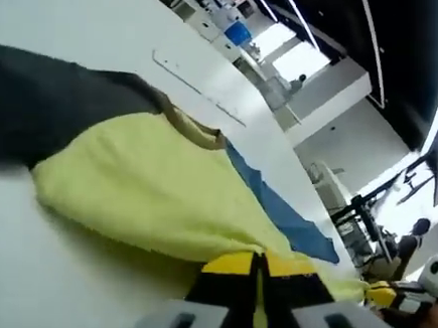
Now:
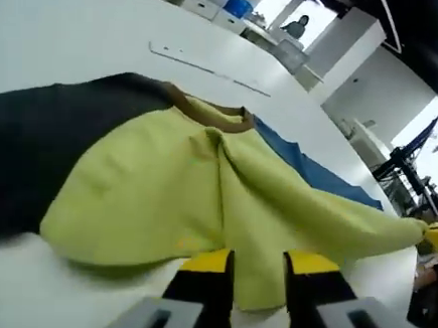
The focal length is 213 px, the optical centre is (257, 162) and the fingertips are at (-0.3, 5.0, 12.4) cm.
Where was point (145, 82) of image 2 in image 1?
[145, 86]
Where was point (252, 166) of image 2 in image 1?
[216, 181]
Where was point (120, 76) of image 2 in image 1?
[127, 75]
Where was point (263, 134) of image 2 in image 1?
[231, 156]
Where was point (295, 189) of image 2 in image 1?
[250, 211]
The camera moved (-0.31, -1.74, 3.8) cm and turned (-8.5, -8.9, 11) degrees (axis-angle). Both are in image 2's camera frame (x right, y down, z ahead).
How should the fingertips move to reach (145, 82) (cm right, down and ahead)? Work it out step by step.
Same point in image 1: (145, 86)
Lens distortion: too large to triangulate
Estimated depth ≈ 19.7 cm
Right of the camera ≈ -12.2 cm
Down from the camera ≈ -8.8 cm
Offset = (right, down, depth) - fingertips = (-12.2, -8.8, 19.7) - (-0.3, 5.0, 12.4) = (-11.9, -13.8, 7.3) cm
Is that point where the fingertips would close? no
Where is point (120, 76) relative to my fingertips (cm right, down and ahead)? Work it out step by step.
Same point in image 1: (127, 75)
Lens distortion: too large to triangulate
Estimated depth ≈ 17.9 cm
Right of the camera ≈ -14.6 cm
Down from the camera ≈ -9.2 cm
Offset = (right, down, depth) - fingertips = (-14.6, -9.2, 17.9) - (-0.3, 5.0, 12.4) = (-14.3, -14.2, 5.5) cm
Is that point where the fingertips would close? no
